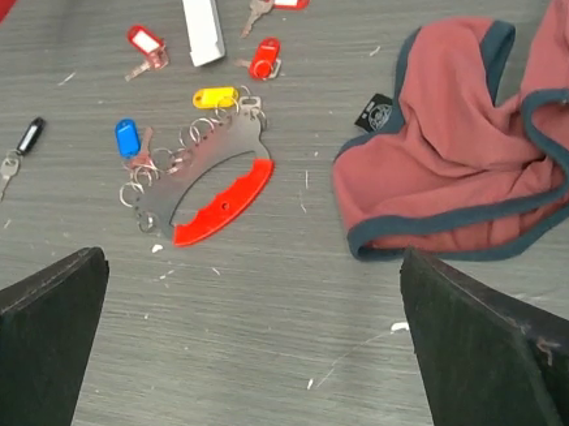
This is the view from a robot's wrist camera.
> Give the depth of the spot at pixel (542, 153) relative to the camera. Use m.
That's 0.363 m.
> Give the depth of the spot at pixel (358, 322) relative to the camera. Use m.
That's 0.408 m.
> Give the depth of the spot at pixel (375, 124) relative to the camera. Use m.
That's 0.446 m.
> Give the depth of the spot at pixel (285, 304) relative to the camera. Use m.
That's 0.427 m.
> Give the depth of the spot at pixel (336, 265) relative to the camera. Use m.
That's 0.425 m.
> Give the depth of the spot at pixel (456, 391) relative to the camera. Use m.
That's 0.111 m.
